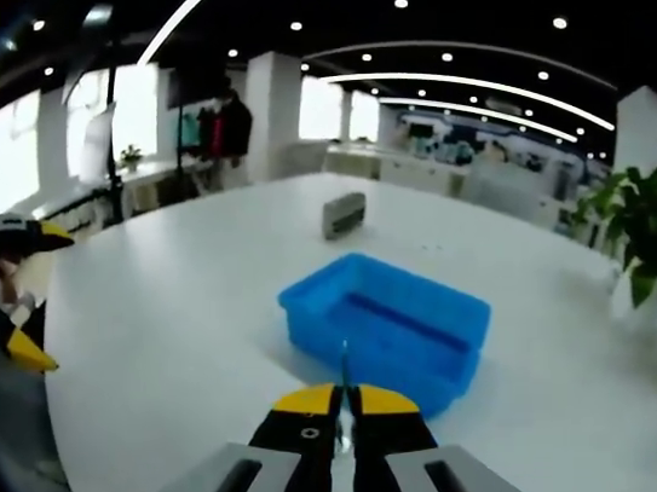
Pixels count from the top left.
* **distance from camera to the spot at (548, 323):** 24.7 cm
* **est. distance the spot at (548, 323) to the spot at (444, 377):** 21.0 cm
* **farther of the spot at (444, 377) and the spot at (246, 231):** the spot at (246, 231)
* **camera-to-spot at (407, 166) distance:** 256.2 cm
* **the spot at (143, 313) depth from viewpoint:** 24.8 cm
* **closer to camera (the spot at (535, 282) vs the spot at (188, 185)):** the spot at (535, 282)
* **point-to-point distance the spot at (188, 185)–the spot at (535, 282):** 244.5 cm
